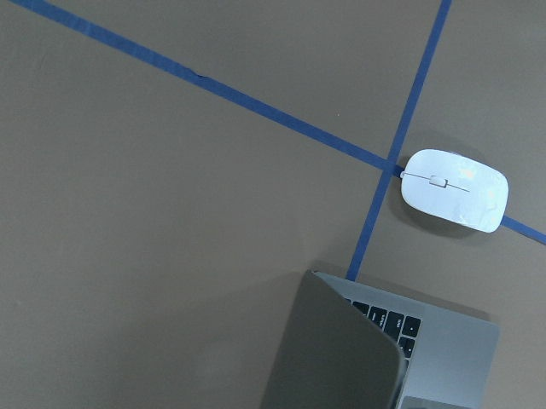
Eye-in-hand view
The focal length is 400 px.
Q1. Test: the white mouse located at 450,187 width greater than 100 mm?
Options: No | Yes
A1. No

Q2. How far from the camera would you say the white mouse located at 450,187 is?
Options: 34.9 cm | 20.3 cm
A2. 34.9 cm

